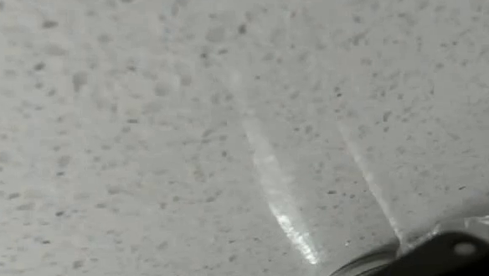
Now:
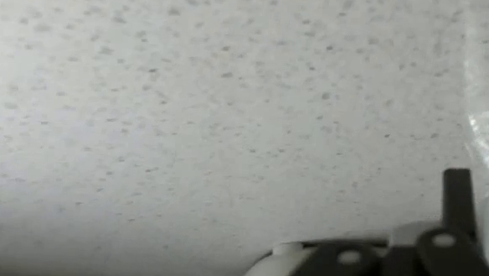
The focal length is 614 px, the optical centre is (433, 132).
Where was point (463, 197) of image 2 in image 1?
on the gripper
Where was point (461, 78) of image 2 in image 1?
[247, 196]
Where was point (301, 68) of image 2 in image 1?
[41, 248]
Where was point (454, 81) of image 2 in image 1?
[239, 202]
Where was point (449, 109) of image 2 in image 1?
[245, 230]
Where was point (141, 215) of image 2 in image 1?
out of view
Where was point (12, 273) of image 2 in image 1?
out of view
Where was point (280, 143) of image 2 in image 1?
out of view
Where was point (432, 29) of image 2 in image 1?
[192, 161]
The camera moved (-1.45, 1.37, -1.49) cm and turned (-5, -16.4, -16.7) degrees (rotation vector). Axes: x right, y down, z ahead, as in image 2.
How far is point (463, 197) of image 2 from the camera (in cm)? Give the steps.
Same point in image 1: it moves with the camera, so can't triangulate
Depth by eye ~ 14.5 cm
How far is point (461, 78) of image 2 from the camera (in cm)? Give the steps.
Same point in image 1: (247, 196)
Lens distortion: small
With the camera's turn undone = (247, 196) rotated by (5, 16.4, 16.7) degrees = (424, 112)
Disparity in x = 424 - 461 = -37 px
Pixels from centre = 424 - 433 = -9 px
Depth = (focal length * move right - pixels from centre * move ahead) / disparity = (614 * (-1.45) - (-9) * (-1.49)) / (-37) = (-890.3 - 13.41) / (-37) = -903.71 / (-37) = 24.4 cm
